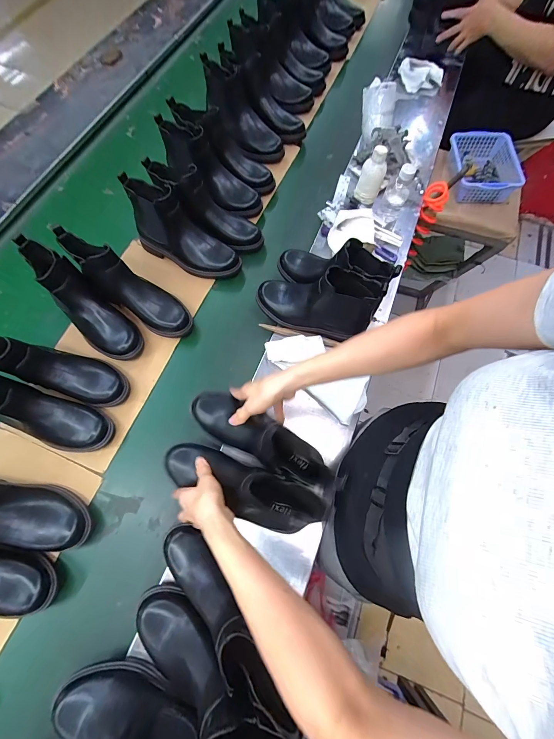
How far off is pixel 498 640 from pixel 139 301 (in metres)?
0.702

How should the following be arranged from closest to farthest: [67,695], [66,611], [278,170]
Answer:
1. [67,695]
2. [66,611]
3. [278,170]

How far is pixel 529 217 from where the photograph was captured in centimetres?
195.2

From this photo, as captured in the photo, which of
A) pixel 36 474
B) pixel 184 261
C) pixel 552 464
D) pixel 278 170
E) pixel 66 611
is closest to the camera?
pixel 552 464

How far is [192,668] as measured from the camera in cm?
41.4

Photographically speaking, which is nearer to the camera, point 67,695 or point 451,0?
point 67,695

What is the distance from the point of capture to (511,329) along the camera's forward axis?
297mm

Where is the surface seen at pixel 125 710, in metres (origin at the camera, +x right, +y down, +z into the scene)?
(-0.202, 0.452, 0.407)

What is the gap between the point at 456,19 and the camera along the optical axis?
1053 mm

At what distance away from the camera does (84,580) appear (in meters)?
0.546

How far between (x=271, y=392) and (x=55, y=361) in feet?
1.469

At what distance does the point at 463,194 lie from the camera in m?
0.888

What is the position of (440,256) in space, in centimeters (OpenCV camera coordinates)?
(65.7, -45.3, 123.1)

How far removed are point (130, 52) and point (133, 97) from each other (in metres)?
0.196

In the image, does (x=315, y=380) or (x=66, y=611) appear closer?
(x=315, y=380)

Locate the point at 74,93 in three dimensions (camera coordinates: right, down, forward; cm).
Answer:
(-68.8, -93.6, 104.0)

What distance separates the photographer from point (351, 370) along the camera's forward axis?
42.6cm

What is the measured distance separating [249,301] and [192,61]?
1051 millimetres

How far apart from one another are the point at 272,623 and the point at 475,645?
7.56 inches

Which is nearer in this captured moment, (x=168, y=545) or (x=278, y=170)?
(x=168, y=545)

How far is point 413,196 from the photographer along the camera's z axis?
0.852m

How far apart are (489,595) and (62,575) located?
660 millimetres

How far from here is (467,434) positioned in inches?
9.21
